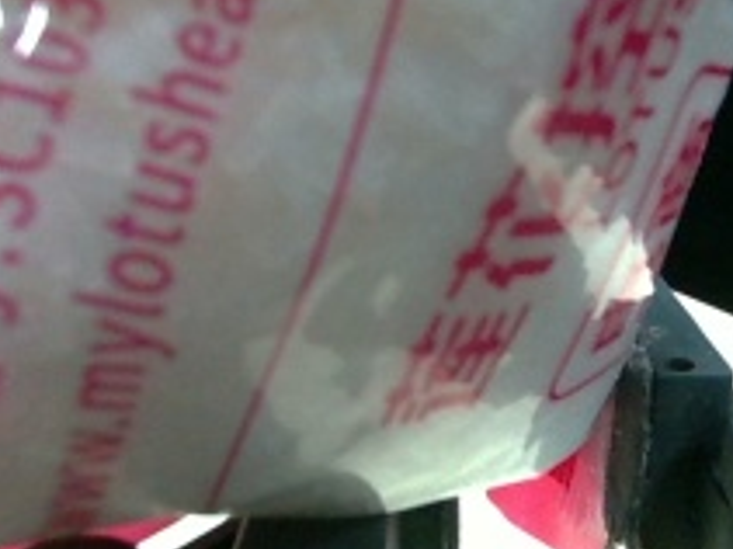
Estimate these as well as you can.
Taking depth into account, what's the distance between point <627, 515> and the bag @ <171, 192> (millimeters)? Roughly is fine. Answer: ~58 millimeters
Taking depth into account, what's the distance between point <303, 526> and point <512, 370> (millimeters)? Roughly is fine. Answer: ~22 millimeters
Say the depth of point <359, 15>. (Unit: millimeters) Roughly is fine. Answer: ~43 millimeters
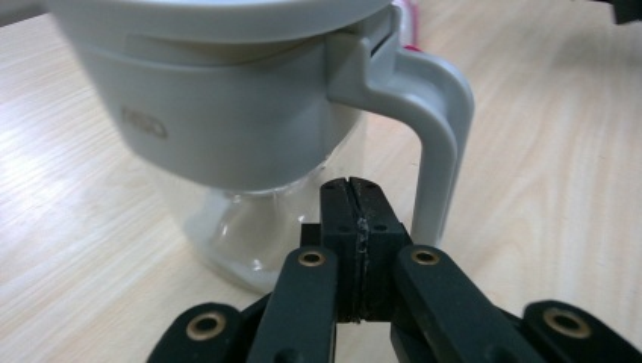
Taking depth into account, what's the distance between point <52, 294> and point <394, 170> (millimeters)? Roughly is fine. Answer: ~174 millimeters
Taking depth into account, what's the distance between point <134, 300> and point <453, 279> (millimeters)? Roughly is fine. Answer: ~133 millimeters
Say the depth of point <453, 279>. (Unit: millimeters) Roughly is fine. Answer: ~65 millimeters
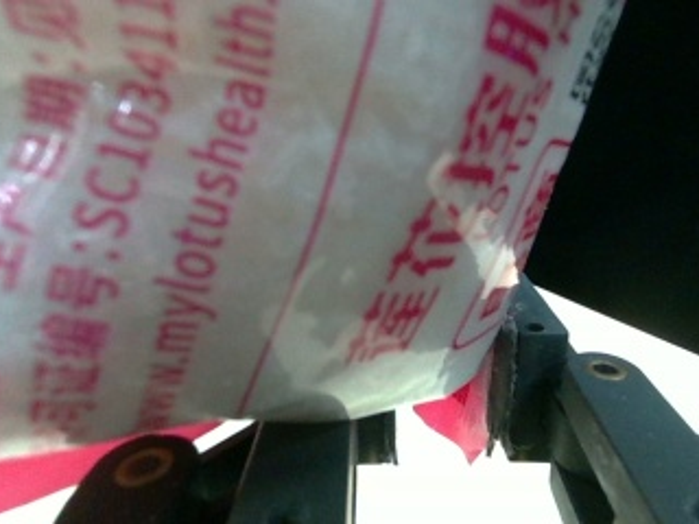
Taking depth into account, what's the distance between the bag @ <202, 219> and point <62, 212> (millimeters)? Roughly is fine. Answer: ~12 millimeters
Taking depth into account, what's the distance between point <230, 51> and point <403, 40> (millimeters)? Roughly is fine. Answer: ~15 millimeters
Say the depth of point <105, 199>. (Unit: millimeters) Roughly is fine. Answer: ~44 millimeters
